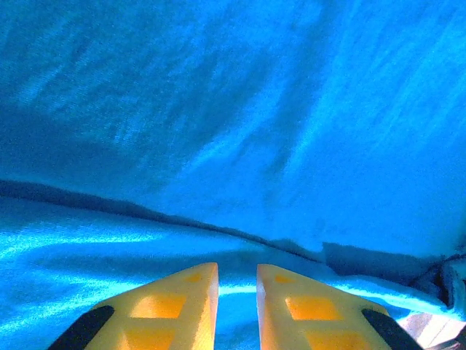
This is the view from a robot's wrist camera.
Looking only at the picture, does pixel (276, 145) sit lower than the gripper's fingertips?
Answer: no
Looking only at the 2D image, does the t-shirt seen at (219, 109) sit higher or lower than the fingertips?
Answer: higher
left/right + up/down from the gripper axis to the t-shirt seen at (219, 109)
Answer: left: 0.3 in / up: 1.7 in
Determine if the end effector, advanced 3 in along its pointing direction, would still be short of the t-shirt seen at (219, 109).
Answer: no
